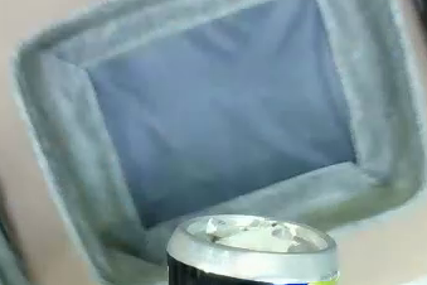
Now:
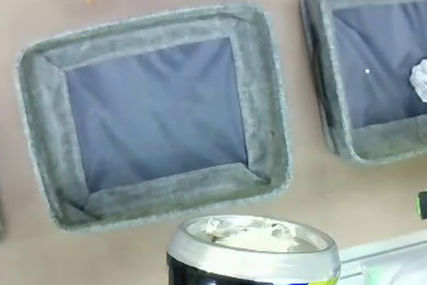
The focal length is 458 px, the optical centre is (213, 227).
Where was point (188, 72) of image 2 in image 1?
[261, 46]
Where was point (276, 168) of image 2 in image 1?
[400, 163]
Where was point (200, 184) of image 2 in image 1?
[297, 199]
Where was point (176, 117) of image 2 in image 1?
[254, 111]
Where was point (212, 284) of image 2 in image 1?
moved
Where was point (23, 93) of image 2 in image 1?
[27, 108]
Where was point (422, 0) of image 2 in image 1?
out of view
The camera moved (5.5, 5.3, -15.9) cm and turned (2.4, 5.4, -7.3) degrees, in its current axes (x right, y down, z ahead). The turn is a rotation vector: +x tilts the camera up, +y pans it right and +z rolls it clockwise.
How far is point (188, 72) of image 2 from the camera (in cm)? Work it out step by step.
Same point in image 1: (261, 46)
Lens distortion: too large to triangulate
Estimated depth ≈ 53.8 cm
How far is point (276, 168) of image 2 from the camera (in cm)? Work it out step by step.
Same point in image 1: (400, 163)
Lens distortion: too large to triangulate
Estimated depth ≈ 55.6 cm
